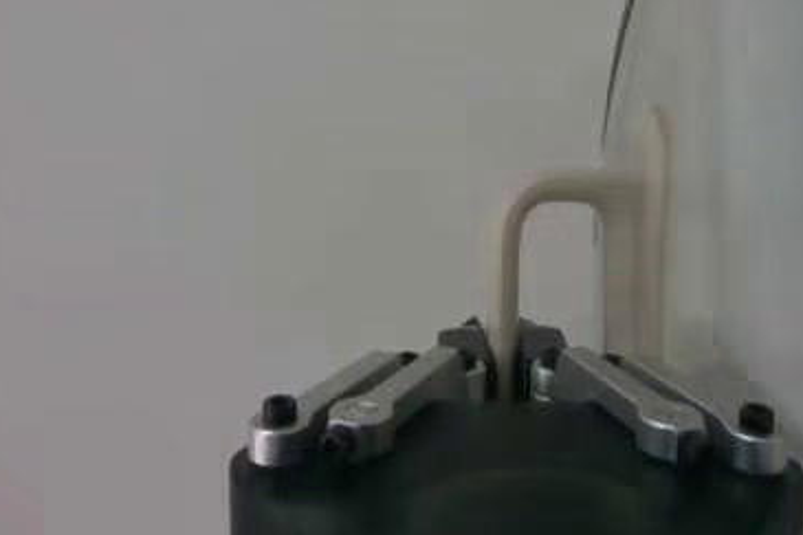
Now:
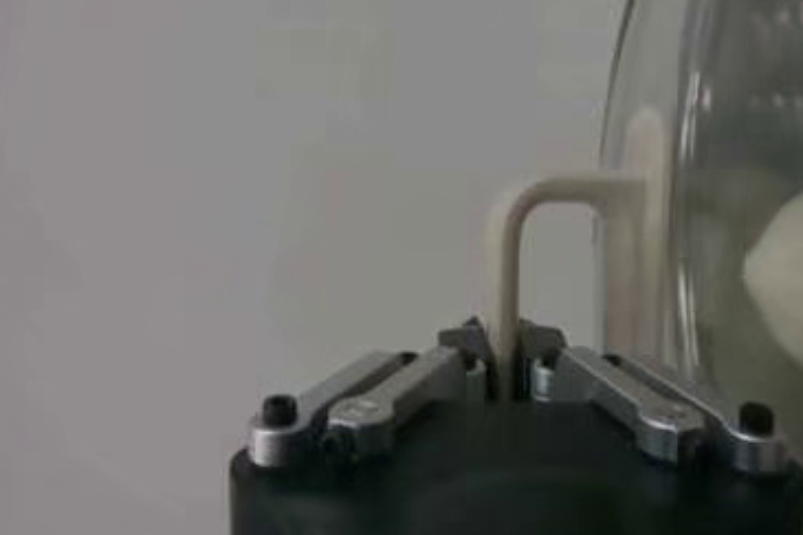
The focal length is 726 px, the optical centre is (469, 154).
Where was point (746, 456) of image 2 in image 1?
on the gripper
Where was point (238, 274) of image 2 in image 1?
out of view
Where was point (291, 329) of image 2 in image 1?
out of view
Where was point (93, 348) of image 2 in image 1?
out of view
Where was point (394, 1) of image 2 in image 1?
out of view
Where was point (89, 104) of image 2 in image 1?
out of view
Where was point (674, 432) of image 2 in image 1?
on the gripper
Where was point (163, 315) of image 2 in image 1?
out of view
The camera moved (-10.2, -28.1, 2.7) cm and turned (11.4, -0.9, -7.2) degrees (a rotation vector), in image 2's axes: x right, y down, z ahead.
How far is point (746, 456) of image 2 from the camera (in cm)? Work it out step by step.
Same point in image 1: it moves with the camera, so can't triangulate
Estimated depth ≈ 14.7 cm
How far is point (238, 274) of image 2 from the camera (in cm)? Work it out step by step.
Same point in image 1: out of view, so can't triangulate
Estimated depth ≈ 52.3 cm
